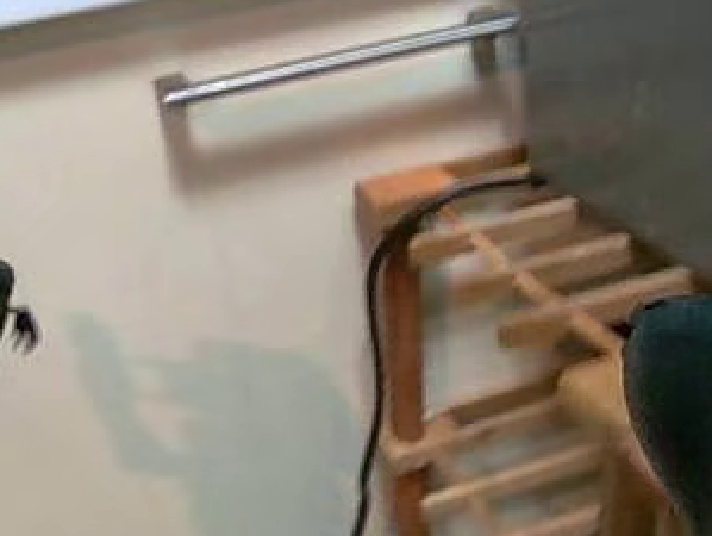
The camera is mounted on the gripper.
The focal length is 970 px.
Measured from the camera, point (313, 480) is 63.8 cm away.
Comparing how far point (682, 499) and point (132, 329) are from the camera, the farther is point (132, 329).
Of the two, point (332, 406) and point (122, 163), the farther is point (332, 406).
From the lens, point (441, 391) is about 61.9 cm away.
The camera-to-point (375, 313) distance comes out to 56.9 cm.
